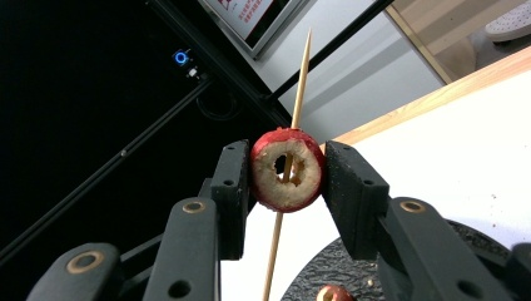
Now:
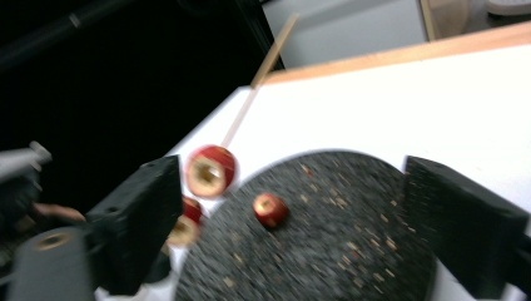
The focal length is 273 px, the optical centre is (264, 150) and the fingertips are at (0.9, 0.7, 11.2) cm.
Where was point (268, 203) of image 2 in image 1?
[332, 296]
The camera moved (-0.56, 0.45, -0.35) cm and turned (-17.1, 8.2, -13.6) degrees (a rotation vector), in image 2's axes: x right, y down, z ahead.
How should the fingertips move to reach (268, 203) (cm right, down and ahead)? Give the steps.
Same point in image 1: (332, 296)
Lens distortion: small
Without the rotation = (332, 296) rotated by (17.1, -8.2, 13.6) degrees = (264, 208)
Disparity in y = 208 - 203 = 5 px, too small to triangulate
Depth by eye: about 25.2 cm
Right of the camera = (x - centre x) * depth / focal length = (268 - 264) * 25.2 / 273 = 0.4 cm
Down from the camera = (y - centre y) * depth / focal length = (203 - 150) * 25.2 / 273 = 4.9 cm
Offset = (right, down, depth) - fingertips = (0.4, 4.9, 25.2) - (0.9, 0.7, 11.2) = (-0.5, 4.2, 14.0) cm
If I closed now, would that point be between the fingertips? no
